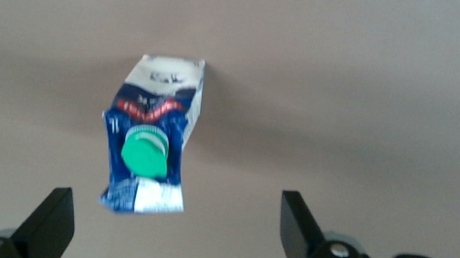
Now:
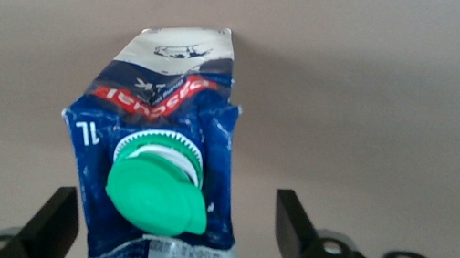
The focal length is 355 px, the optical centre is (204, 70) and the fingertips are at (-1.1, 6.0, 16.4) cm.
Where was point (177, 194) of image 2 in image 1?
[154, 158]
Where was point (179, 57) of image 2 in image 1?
[165, 82]
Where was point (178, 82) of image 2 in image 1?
[161, 101]
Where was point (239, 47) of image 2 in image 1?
[209, 74]
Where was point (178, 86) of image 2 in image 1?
[161, 104]
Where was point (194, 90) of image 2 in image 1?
[168, 109]
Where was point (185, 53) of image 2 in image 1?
[170, 79]
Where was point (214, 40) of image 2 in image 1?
[189, 71]
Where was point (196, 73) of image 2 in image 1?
[172, 97]
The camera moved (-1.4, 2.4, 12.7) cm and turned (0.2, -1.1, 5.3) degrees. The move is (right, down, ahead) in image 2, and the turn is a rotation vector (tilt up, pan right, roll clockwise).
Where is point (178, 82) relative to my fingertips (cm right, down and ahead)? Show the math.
Match in image 1: (161, 101)
Lens distortion: small
With the camera's turn undone = (161, 101) rotated by (-0.2, 1.1, -5.3) degrees = (171, 106)
Shift in y = 106 - 82 = 24 px
Pixels from centre = 106 - 70 = 36 px
Depth = (focal length * move down - pixels from centre * move ahead) / shift = (355 * 2.4 - 36 * 12.7) / 24 = (852 - 457.2) / 24 = 394.8 / 24 = 16.4 cm
Right of the camera = (x - centre x) * depth / focal length = (178 - 204) * 16.4 / 355 = -1.2 cm
Down from the camera = (y - centre y) * depth / focal length = (82 - 70) * 16.4 / 355 = 0.6 cm
From the fingertips = (right, down, depth) - fingertips = (-1.2, 0.6, 16.4) - (-1.1, 6.0, 16.4) = (-0.1, -5.4, 0.0) cm
If I closed now, would that point be between the fingertips? no
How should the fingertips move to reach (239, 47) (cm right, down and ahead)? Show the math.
Match in image 1: (209, 74)
Lens distortion: small
With the camera's turn undone = (209, 74) rotated by (-0.2, 1.1, -5.3) degrees = (216, 74)
Shift in y = 74 - 47 = 27 px
Pixels from centre = 74 - 70 = 4 px
Depth = (focal length * move down - pixels from centre * move ahead) / shift = (355 * 2.4 - 4 * 12.7) / 27 = (852 - 50.8) / 27 = 801.2 / 27 = 29.7 cm
Right of the camera = (x - centre x) * depth / focal length = (239 - 204) * 29.7 / 355 = 2.9 cm
Down from the camera = (y - centre y) * depth / focal length = (47 - 70) * 29.7 / 355 = -1.9 cm
From the fingertips = (right, down, depth) - fingertips = (2.9, -1.9, 29.7) - (-1.1, 6.0, 16.4) = (4.0, -7.9, 13.3) cm
If I closed now, would that point be between the fingertips? no
